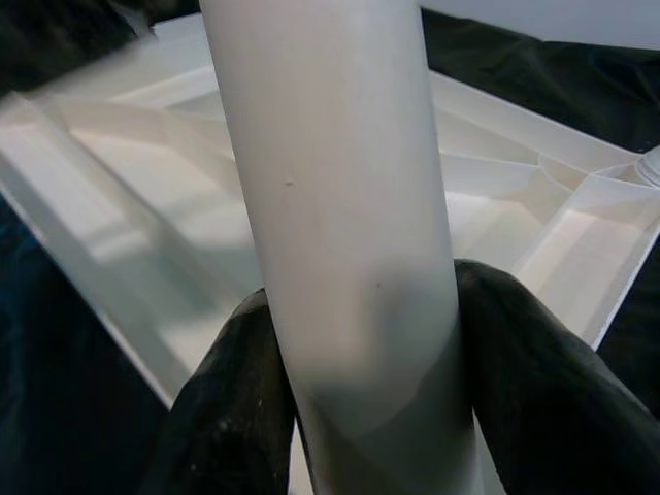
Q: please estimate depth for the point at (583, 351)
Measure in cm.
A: 6.1 cm
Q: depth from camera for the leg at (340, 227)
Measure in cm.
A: 6.4 cm
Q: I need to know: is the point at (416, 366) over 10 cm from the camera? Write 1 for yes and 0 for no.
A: 0
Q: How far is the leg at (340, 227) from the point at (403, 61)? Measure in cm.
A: 2.8 cm
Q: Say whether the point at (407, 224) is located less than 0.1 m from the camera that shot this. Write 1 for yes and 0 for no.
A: 1
